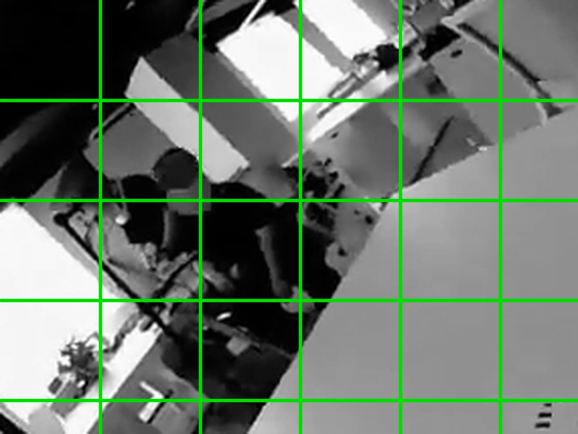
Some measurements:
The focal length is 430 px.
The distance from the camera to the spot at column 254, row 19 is 5.35 metres.
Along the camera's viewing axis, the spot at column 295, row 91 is 5.27 metres out.
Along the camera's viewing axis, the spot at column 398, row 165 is 3.36 metres out.
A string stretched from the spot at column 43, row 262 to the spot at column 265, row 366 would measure 2.92 metres.
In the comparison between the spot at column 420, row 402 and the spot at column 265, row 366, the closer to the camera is the spot at column 420, row 402.
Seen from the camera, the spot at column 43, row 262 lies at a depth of 3.95 metres.
